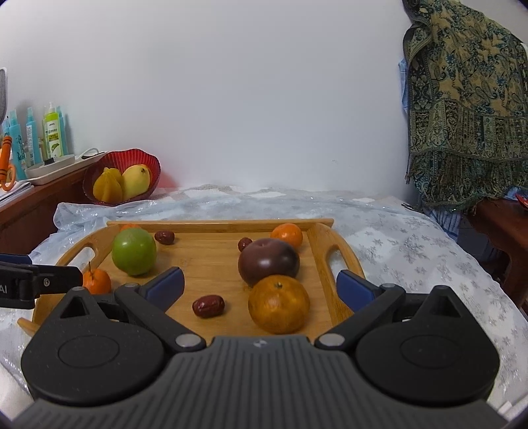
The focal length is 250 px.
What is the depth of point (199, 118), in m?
0.646
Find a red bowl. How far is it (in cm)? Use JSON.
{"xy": [121, 160], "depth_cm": 63.6}
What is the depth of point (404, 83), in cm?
53.4
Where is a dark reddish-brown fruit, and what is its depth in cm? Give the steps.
Position in the image: (268, 256)
Edges: (238, 266), (297, 254)
Size in pixels = √((297 - 238)² + (266 - 254)²) = 60 px
True size ≈ 6.4 cm
Distance = focal length · true size / size in pixels = 250 · 6.4 / 60 = 26.7 cm
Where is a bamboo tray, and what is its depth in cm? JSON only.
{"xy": [204, 249], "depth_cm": 33.2}
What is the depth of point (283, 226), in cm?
32.0
